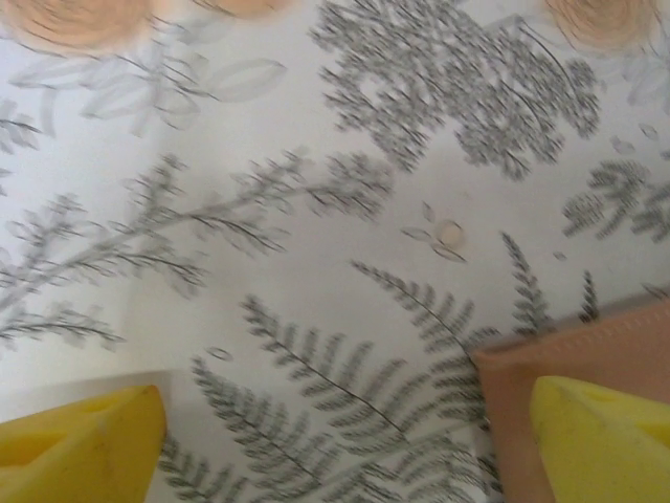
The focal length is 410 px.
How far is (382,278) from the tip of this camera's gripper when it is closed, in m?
0.033

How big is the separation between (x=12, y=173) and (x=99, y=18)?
0.145 feet

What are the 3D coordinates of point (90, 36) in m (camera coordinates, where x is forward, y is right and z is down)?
(0.101, -0.062, -0.054)

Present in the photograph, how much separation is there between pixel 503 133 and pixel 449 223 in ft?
0.102

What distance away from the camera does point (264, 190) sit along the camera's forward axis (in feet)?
0.345

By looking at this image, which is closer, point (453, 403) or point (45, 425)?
point (45, 425)

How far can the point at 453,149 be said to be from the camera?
113mm

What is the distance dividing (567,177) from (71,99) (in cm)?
13.5

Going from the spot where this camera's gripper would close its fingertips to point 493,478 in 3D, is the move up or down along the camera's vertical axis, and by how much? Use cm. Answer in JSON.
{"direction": "down", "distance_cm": 2.7}

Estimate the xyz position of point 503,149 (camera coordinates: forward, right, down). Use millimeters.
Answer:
(116, 47, -29)

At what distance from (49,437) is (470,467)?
0.322ft

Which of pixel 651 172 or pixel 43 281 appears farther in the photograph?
pixel 651 172

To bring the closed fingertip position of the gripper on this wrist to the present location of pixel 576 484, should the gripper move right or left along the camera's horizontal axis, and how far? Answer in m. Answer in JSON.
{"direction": "right", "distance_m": 0.044}

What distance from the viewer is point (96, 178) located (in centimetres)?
9.9

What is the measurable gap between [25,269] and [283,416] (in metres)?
0.071

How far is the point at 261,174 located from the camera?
0.105m

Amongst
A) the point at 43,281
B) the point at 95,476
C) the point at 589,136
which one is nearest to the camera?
the point at 95,476

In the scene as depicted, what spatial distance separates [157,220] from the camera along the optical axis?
0.101 metres

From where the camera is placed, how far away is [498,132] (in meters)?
0.116

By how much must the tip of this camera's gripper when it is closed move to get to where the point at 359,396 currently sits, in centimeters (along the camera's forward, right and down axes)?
(1.2, 0.4, 0.3)

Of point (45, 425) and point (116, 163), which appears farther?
point (116, 163)

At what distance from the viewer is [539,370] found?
0.110 m

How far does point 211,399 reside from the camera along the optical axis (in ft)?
0.331

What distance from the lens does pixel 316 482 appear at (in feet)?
0.339

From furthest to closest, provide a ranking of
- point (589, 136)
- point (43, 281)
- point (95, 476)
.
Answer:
point (589, 136)
point (43, 281)
point (95, 476)

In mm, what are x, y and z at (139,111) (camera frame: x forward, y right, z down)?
(102, -50, -35)

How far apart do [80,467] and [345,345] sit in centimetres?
6.1
